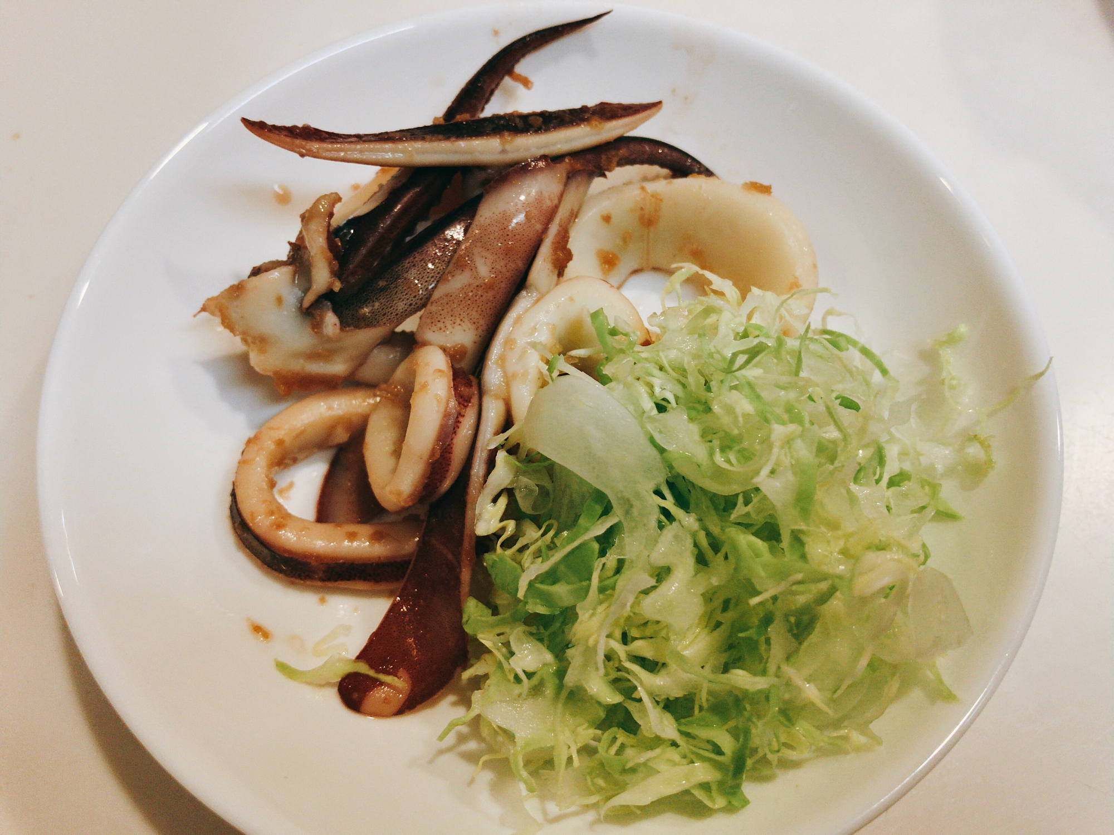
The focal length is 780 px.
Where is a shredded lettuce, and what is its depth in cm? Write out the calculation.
Position in the image: (712, 556)
Edge pixels: (511, 766), (952, 334)
Size in pixels = √((952 - 511)² + (766 - 334)²) = 617 px
True size ≈ 10.5 cm
Distance = focal length · true size / size in pixels = 780 · 10.5 / 617 = 13.3 cm
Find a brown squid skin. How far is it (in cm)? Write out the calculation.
Position in the image: (464, 138)
Edge pixels: (247, 128), (658, 108)
Size in pixels = √((658 - 247)² + (128 - 108)²) = 411 px
True size ≈ 8.6 cm
Distance = focal length · true size / size in pixels = 780 · 8.6 / 411 = 16.3 cm
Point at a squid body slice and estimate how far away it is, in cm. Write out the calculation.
Position in the image: (693, 232)
Edge pixels: (572, 226), (811, 244)
Size in pixels = √((811 - 572)² + (244 - 226)²) = 240 px
True size ≈ 5.5 cm
Distance = focal length · true size / size in pixels = 780 · 5.5 / 240 = 17.9 cm
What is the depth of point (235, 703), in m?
0.136
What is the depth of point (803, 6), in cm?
23.0
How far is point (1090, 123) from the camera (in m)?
0.217
